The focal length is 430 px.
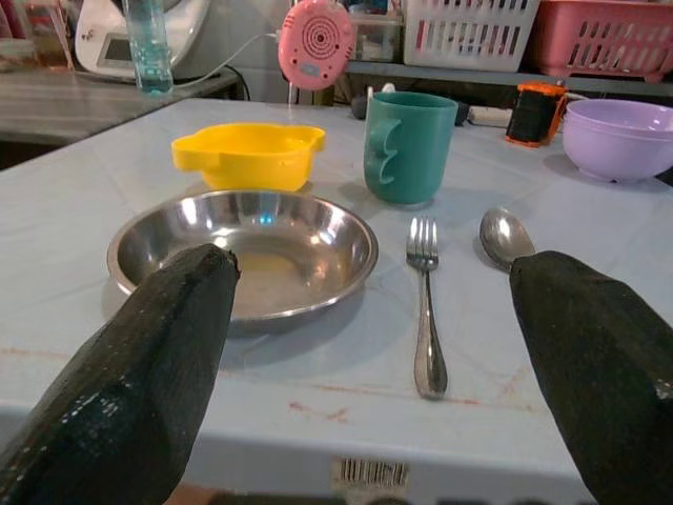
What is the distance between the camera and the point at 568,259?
8.9cm

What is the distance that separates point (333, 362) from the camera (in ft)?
0.70

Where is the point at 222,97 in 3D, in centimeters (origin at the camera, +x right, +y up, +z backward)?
(-27.1, 36.3, -103.7)

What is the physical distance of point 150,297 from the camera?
0.07 m

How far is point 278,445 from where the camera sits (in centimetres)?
17.4

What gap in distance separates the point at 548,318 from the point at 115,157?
0.51m

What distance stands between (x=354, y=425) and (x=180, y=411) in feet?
0.42

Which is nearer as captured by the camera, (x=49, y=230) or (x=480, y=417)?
(x=480, y=417)

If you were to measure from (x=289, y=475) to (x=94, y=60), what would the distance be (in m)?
1.02

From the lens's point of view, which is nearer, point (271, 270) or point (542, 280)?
point (542, 280)

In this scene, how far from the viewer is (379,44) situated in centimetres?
79.4

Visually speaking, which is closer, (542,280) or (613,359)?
(613,359)

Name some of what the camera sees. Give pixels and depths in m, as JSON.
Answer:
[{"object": "plate", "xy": [244, 246], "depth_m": 0.306}]

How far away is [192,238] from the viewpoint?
303 millimetres

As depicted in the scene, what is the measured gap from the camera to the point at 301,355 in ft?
0.71

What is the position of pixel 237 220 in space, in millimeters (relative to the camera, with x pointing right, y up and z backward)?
(-73, 20, -322)

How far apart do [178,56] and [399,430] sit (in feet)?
2.99

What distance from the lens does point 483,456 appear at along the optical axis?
175 mm
